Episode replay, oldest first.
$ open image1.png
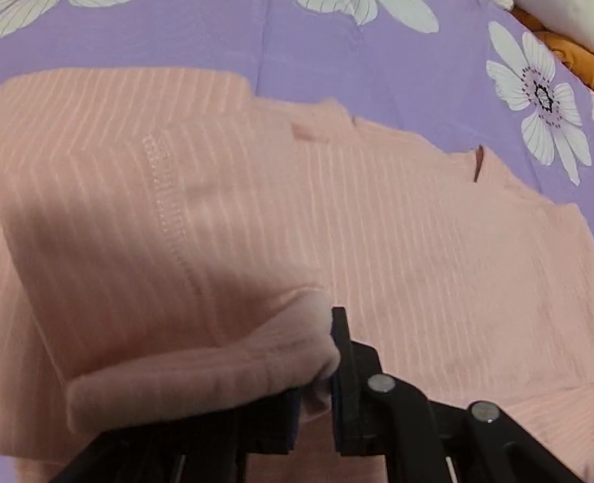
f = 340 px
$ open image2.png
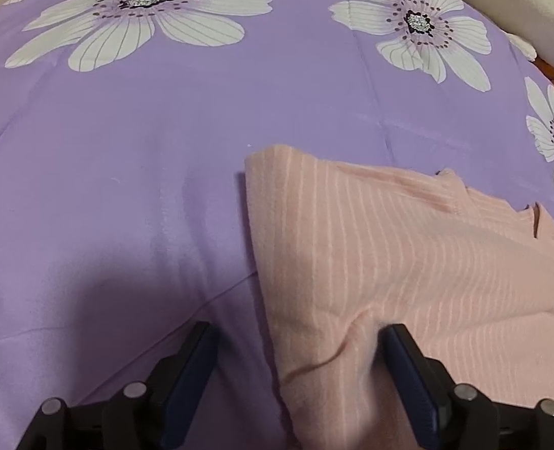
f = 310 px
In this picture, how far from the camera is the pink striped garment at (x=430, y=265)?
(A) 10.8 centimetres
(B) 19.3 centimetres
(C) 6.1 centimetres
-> A
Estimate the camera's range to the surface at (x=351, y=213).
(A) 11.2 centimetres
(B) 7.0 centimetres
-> A
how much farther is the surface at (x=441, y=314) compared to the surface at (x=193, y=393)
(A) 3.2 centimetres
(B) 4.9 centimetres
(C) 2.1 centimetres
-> A
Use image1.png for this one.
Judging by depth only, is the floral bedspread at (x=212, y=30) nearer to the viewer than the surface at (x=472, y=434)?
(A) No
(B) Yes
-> A
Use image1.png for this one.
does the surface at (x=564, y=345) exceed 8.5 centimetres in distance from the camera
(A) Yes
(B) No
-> A
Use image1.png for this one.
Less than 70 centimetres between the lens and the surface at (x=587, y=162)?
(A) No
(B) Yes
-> B
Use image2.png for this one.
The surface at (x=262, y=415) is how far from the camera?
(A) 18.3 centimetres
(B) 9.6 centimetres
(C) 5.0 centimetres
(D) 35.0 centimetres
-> B
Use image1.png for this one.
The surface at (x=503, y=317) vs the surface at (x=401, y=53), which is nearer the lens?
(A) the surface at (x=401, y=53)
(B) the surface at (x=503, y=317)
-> B
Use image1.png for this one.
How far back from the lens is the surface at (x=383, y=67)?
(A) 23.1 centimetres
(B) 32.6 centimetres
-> A
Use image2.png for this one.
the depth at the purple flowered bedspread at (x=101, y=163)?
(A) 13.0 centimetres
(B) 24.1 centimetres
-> A
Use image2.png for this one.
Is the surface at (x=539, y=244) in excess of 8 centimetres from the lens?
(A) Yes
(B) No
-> A
